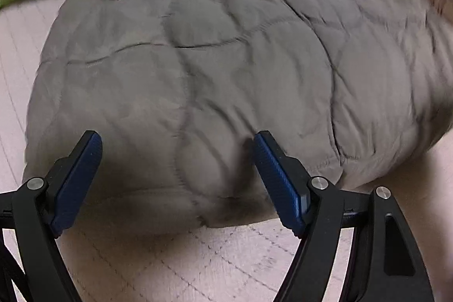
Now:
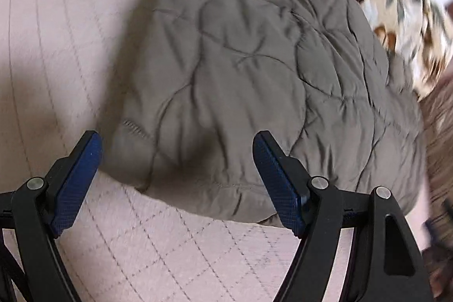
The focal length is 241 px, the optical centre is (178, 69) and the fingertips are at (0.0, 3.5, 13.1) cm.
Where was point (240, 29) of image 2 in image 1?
[94, 39]
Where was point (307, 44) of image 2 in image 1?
[179, 7]
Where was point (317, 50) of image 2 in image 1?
[193, 6]
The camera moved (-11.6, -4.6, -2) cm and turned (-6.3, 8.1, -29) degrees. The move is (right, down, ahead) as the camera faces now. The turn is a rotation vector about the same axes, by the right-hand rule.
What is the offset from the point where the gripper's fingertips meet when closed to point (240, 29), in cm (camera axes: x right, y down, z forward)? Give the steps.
In image 1: (94, 39)
Lens distortion: small
Corrected for the turn = (94, 39) rotated by (6.3, -8.1, 29) degrees = (87, -39)
Disparity in x = 87 - 240 = -153 px
Pixels from centre = 87 - 178 = -91 px
Depth = (focal length * move right - pixels from centre * move ahead) / disparity = (241 * (-11.6) - (-91) * (-2)) / (-153) = (-2795.6 - 182) / (-153) = -2977.6 / (-153) = 19.5 cm
Right of the camera ~ 5.2 cm
Down from the camera ~ -3.3 cm
From the fingertips = (right, down, depth) - fingertips = (5.2, -3.3, 19.5) - (0.0, 3.5, 13.1) = (5.2, -6.8, 6.4) cm
Between the fingers? no
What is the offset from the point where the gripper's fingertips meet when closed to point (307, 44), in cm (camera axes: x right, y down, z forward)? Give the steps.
In image 1: (179, 7)
Lens distortion: too large to triangulate
Depth ~ 20.5 cm
Right of the camera ~ 12.3 cm
Down from the camera ~ -2.3 cm
From the fingertips = (right, down, depth) - fingertips = (12.3, -2.3, 20.5) - (0.0, 3.5, 13.1) = (12.3, -5.8, 7.4) cm
Between the fingers? no
